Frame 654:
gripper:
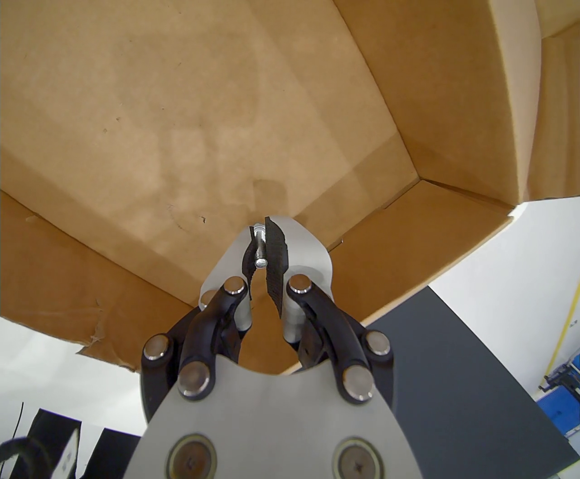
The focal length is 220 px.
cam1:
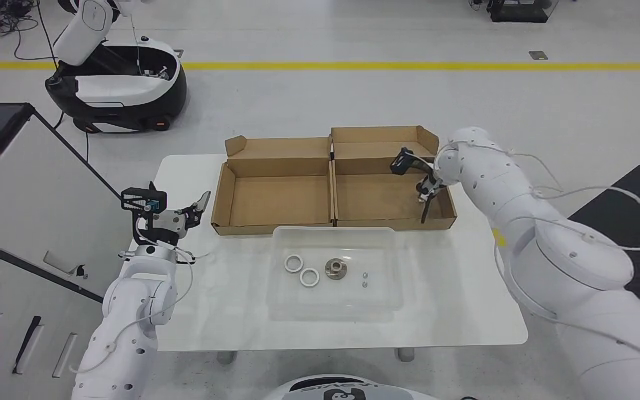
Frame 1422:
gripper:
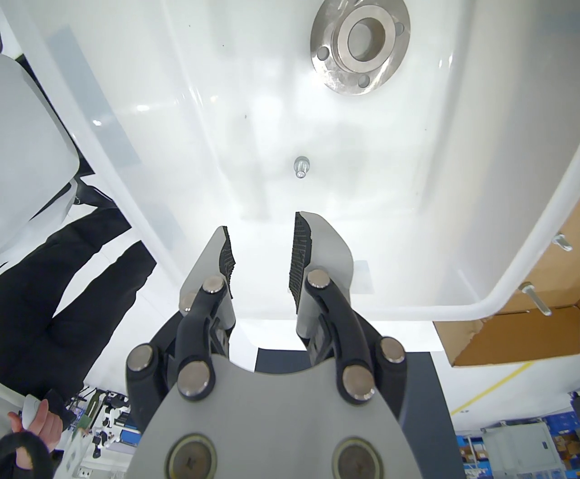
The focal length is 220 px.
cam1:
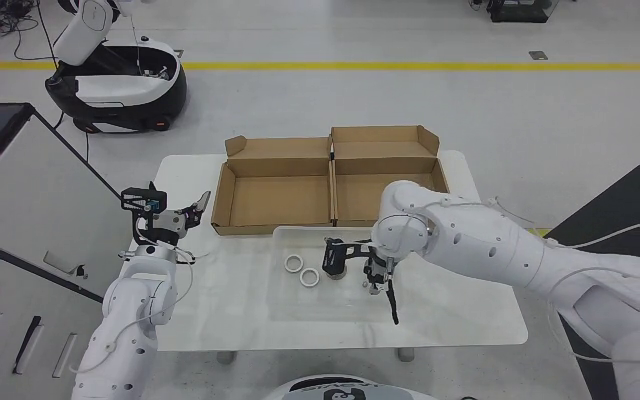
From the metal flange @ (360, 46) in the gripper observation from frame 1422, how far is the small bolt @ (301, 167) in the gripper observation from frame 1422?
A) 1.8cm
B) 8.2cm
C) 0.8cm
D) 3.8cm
B
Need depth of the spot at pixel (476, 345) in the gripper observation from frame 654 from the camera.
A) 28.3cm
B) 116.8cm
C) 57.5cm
C
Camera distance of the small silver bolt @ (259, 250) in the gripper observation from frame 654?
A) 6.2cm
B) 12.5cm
B
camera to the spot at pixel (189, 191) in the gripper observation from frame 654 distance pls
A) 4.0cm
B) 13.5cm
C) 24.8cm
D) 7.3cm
B
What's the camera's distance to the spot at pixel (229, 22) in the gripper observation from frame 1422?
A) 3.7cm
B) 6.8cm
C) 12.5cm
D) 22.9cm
C
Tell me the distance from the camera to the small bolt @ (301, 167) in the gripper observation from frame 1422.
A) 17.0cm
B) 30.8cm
A
